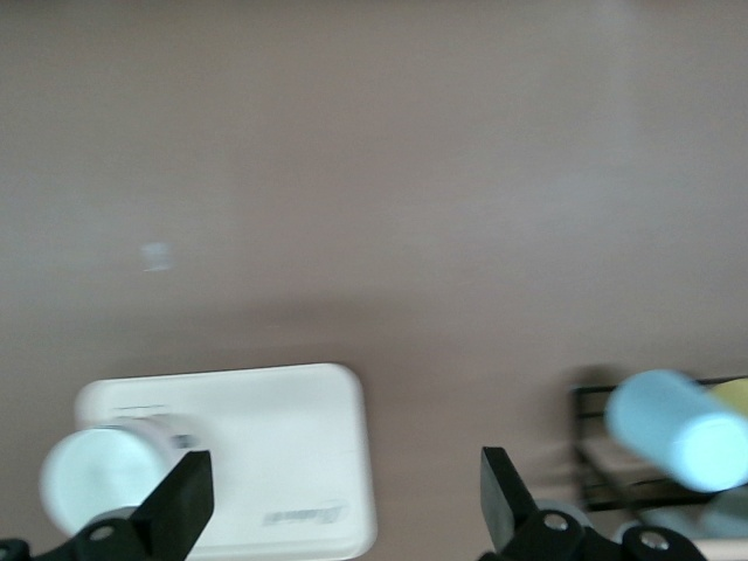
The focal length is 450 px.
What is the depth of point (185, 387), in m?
0.495
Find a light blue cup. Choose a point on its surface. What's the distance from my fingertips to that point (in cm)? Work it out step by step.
Where the fingertips would meet: pixel (349, 456), depth ≈ 16.4 cm
Light blue cup: pixel (660, 414), depth ≈ 34.7 cm
Forward = object depth - fingertip depth = 34.7 - 16.4 = 18.3 cm
Right of the fingertips ≈ 22.9 cm
Down from the fingertips ≈ 3.7 cm
Distance = √(forward² + right² + down²) = √(18.3² + 22.9² + 3.7²) = 29.5 cm
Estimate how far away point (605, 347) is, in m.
0.470
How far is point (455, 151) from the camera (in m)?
0.462
